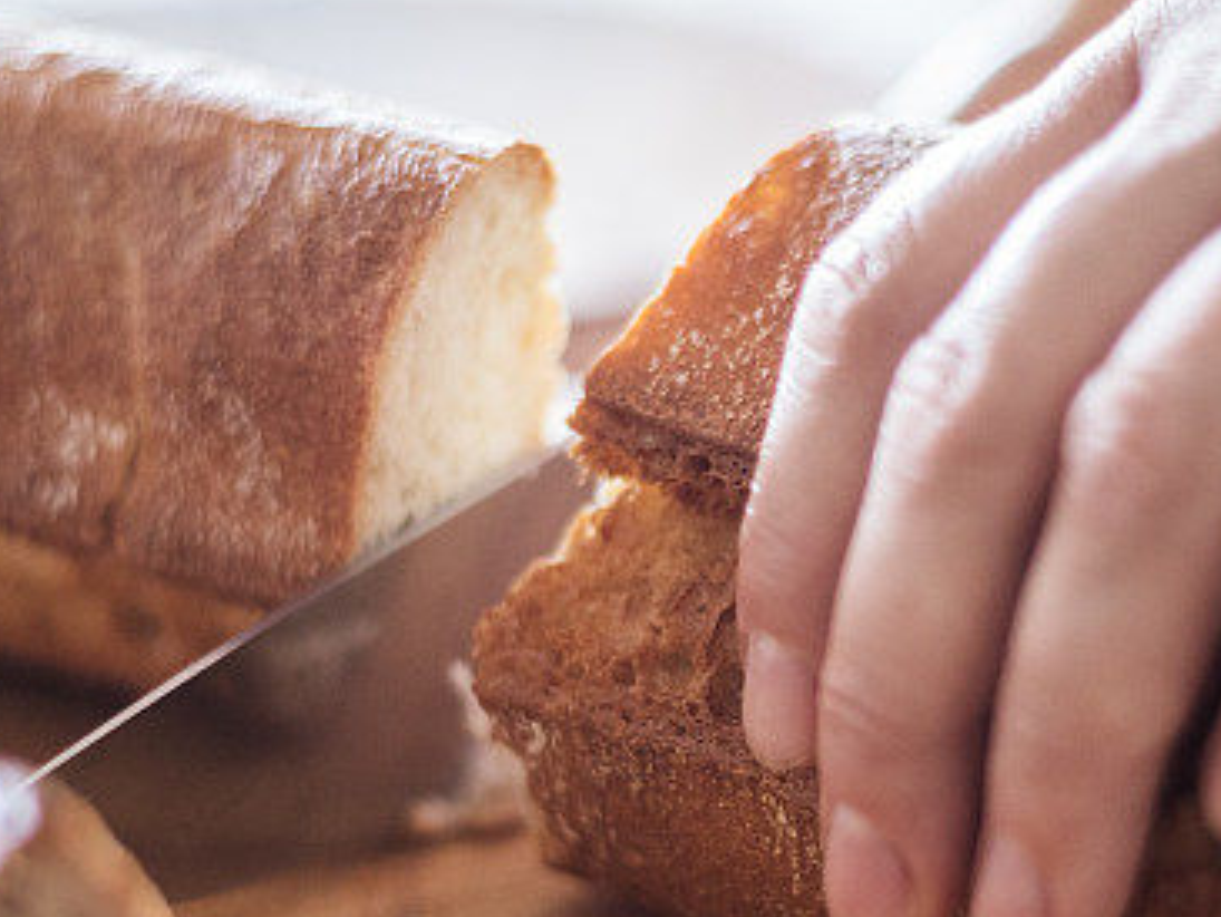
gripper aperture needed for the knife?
3.0 centimetres
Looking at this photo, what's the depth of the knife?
Somewhere near 33.3 centimetres.
